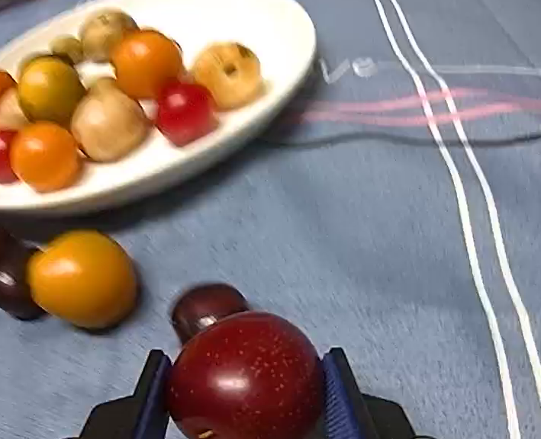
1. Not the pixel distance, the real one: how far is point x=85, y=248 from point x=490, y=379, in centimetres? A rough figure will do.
15cm
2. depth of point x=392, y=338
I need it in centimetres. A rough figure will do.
16cm
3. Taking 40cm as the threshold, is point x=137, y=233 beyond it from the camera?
no
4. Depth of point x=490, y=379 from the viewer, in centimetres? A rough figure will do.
14cm
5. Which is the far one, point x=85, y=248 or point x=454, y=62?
point x=454, y=62
